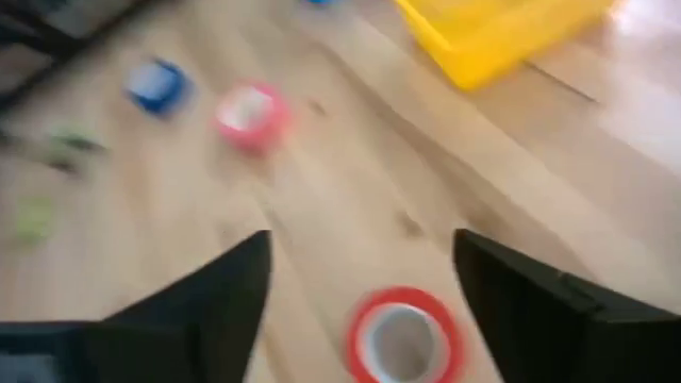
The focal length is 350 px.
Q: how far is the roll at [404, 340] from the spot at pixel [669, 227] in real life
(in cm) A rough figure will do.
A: 16 centimetres.
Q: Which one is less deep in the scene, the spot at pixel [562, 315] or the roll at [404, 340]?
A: The spot at pixel [562, 315].
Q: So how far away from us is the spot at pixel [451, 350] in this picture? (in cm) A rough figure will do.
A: 19 centimetres.
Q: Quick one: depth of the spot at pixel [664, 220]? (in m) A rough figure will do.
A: 0.19 metres.
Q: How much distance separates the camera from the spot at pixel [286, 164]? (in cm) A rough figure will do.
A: 29 centimetres.
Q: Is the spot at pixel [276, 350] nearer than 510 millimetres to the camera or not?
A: Yes.
